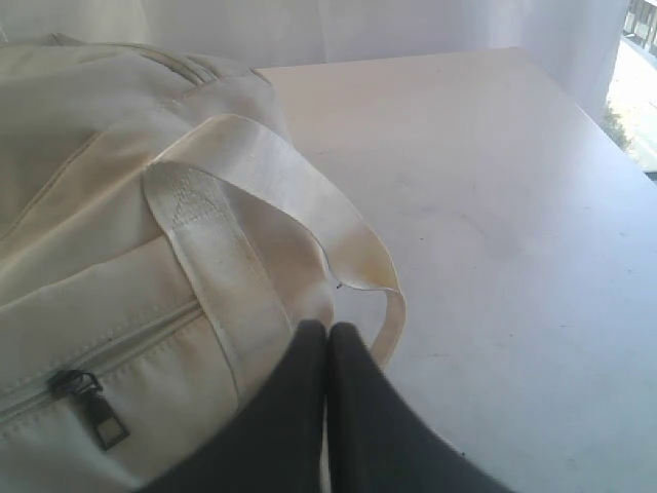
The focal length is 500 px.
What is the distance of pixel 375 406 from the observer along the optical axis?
0.267ft

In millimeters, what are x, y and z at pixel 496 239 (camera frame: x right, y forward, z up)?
(123, 370, -12)

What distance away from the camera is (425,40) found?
713mm

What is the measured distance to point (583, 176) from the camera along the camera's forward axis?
0.421m

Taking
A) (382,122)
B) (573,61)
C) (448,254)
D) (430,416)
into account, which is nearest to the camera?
(430,416)

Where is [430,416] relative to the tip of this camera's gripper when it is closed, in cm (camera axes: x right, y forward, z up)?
(5.4, 14.4, -6.8)

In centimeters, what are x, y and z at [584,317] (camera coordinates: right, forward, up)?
(15.4, 30.6, -5.6)

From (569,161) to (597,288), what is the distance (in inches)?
6.12

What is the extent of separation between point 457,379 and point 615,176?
24.6cm

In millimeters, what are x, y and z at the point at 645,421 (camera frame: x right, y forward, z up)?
(156, 251, -97)

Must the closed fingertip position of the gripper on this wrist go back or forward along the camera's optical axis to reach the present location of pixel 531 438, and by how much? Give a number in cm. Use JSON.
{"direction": "forward", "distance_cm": 13.1}

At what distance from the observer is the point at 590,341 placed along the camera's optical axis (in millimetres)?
292

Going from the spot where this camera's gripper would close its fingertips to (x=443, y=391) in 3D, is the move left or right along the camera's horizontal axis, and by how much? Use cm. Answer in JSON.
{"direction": "right", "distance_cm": 6.4}

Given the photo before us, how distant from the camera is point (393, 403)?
83mm

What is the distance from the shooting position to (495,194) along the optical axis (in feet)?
1.360

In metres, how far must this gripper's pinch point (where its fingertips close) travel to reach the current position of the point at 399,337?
0.193

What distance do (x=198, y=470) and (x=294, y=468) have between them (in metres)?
0.012

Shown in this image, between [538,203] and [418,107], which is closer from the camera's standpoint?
[538,203]

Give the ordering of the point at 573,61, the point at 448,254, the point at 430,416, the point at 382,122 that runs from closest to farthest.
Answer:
the point at 430,416 → the point at 448,254 → the point at 382,122 → the point at 573,61

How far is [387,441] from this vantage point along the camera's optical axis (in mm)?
72

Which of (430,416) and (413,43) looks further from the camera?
(413,43)

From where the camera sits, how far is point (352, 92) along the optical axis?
0.608 meters

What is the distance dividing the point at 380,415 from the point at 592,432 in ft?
0.727

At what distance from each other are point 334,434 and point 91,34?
0.737m

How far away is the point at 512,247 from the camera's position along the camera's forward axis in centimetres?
36.2

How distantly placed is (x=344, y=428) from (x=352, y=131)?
470 millimetres
